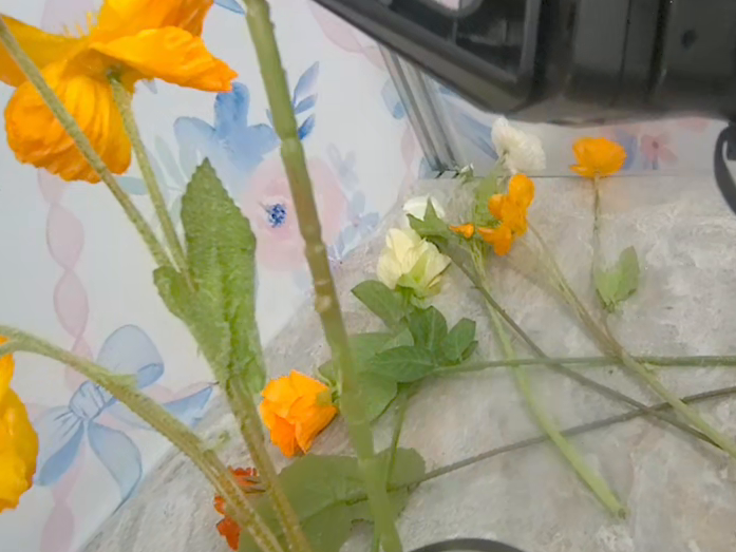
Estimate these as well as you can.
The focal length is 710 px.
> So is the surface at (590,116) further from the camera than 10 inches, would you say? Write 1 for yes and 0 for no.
0
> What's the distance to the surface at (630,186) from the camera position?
28.0 inches
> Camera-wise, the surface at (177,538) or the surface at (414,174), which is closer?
The surface at (177,538)
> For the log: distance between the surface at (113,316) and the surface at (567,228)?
16.9 inches
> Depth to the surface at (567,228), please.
27.7 inches
